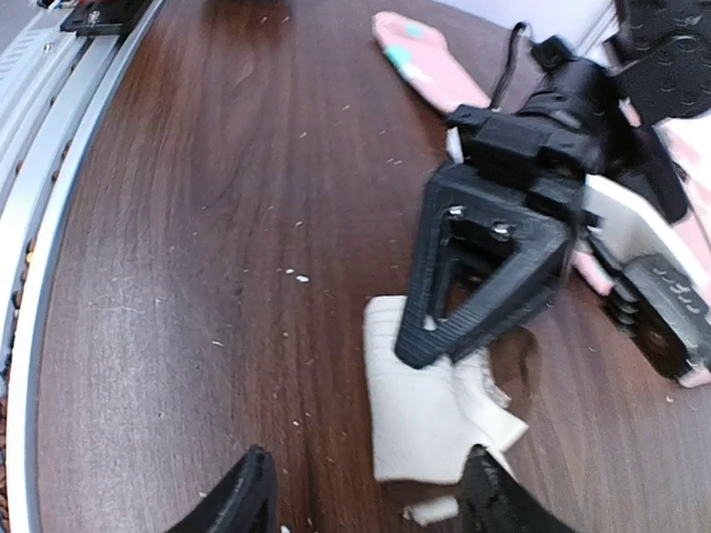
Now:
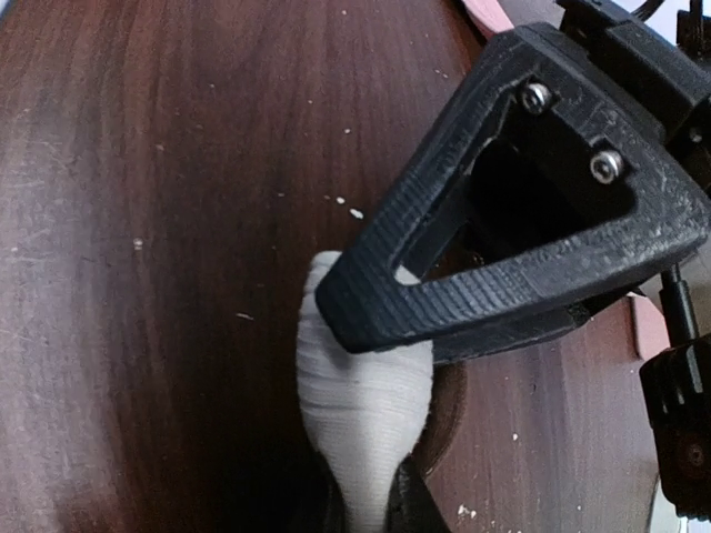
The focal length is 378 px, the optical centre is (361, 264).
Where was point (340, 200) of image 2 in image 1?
[289, 271]
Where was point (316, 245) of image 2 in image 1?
[268, 301]
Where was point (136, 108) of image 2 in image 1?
[157, 226]
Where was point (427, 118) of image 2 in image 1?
[374, 200]
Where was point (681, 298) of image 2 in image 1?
moved
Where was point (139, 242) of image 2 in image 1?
[158, 301]
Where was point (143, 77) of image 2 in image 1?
[162, 207]
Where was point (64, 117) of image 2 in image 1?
[117, 233]
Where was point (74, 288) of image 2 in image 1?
[121, 324]
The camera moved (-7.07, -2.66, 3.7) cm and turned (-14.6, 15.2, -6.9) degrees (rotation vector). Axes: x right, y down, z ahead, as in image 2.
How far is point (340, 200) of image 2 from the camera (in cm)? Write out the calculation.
Match in image 1: (289, 271)
Lens distortion: small
With the camera's turn undone = (289, 271) rotated by (14.6, -15.2, 6.9) degrees = (178, 152)
Shift in x = 178 - 340 = -162 px
Pixels from centre = 178 - 361 = -183 px
Depth = (focal length × move right - pixels from centre × move ahead) / shift = (378 × (-7.07) - (-183) × 3.7) / (-162) = (-2672.46 - (-677.1)) / (-162) = -1995.36 / (-162) = 12.3 cm
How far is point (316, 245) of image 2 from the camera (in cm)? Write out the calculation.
Match in image 1: (268, 301)
Lens distortion: small
With the camera's turn undone = (268, 301) rotated by (14.6, -15.2, 6.9) degrees = (151, 183)
Shift in x = 151 - 316 = -165 px
Pixels from centre = 151 - 361 = -210 px
Depth = (focal length × move right - pixels from centre × move ahead) / shift = (378 × (-7.07) - (-210) × 3.7) / (-165) = (-2672.46 - (-777)) / (-165) = -1895.46 / (-165) = 11.5 cm
